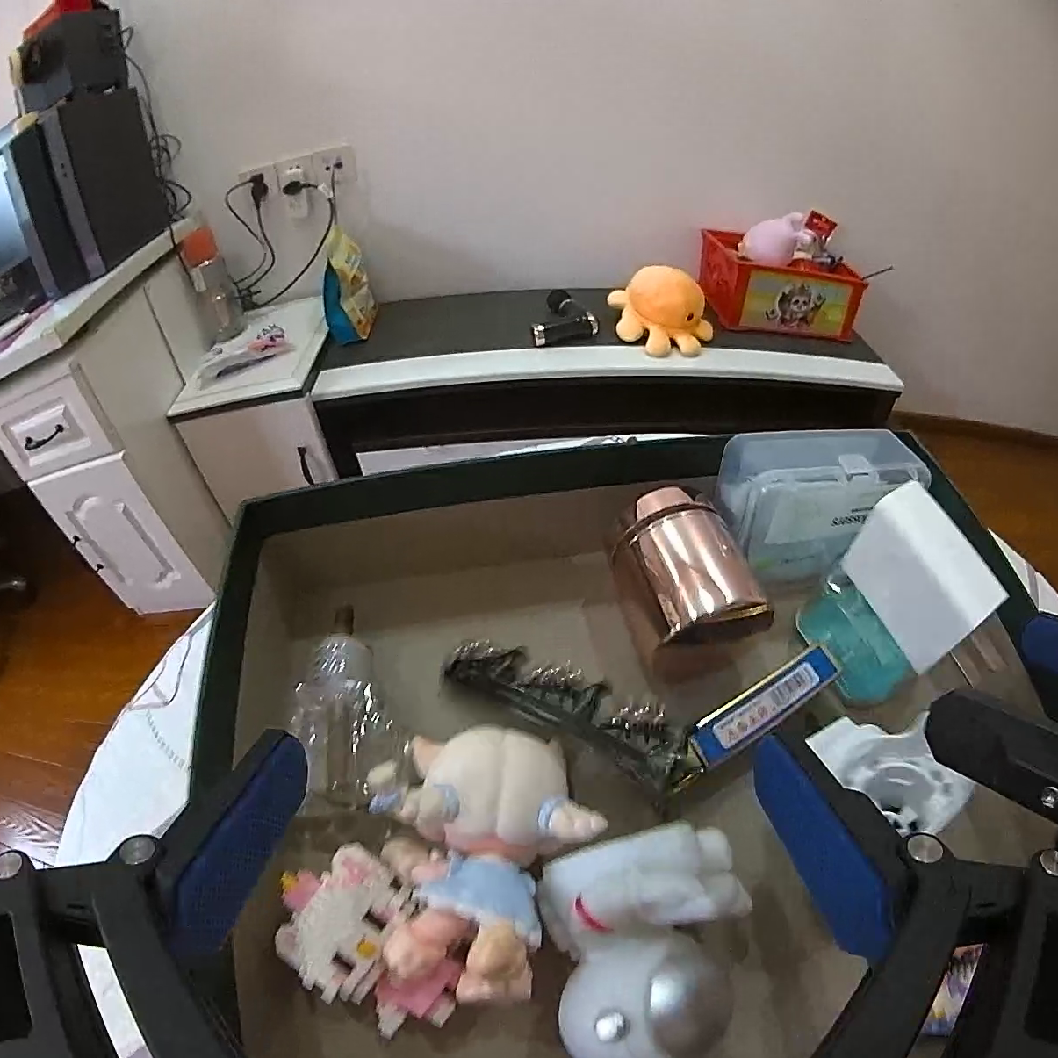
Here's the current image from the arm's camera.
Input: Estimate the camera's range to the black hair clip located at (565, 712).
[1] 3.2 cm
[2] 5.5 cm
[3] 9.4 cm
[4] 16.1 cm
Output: 4
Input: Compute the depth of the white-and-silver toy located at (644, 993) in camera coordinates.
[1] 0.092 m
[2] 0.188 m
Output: 1
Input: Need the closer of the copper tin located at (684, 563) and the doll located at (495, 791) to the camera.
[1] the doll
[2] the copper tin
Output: 1
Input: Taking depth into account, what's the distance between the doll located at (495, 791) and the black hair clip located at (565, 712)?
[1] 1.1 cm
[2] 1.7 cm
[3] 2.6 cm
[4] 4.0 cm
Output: 4
